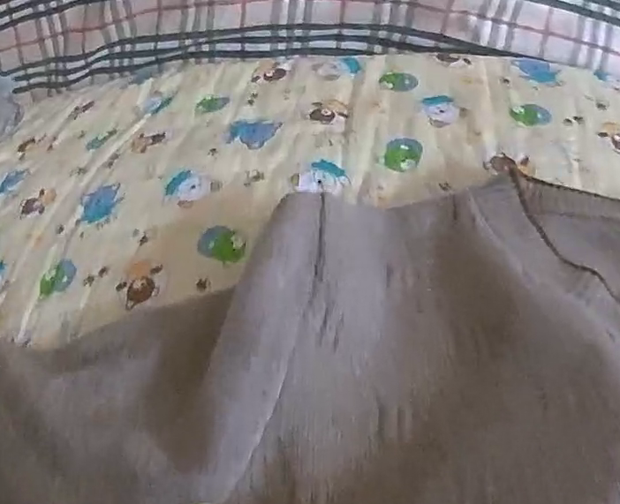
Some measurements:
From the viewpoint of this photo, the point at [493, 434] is 0.193 m away.
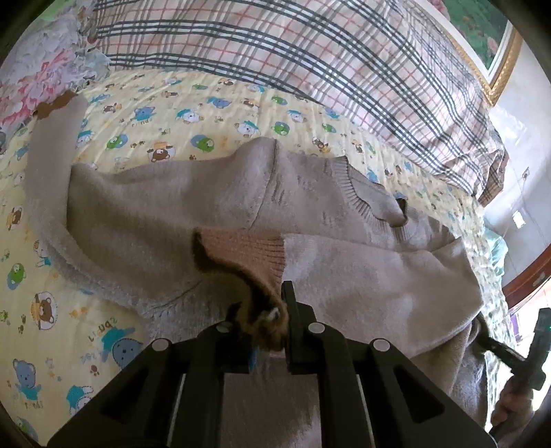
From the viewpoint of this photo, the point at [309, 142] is 0.296 m away.
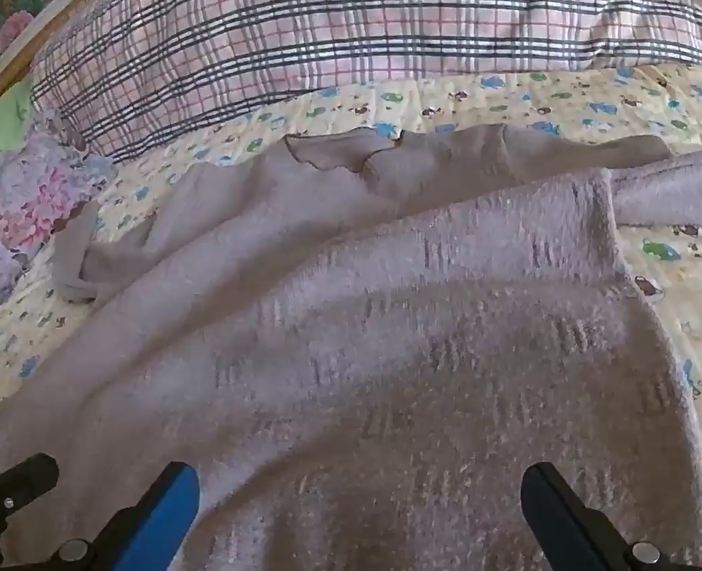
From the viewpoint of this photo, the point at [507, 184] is 0.304 m away.
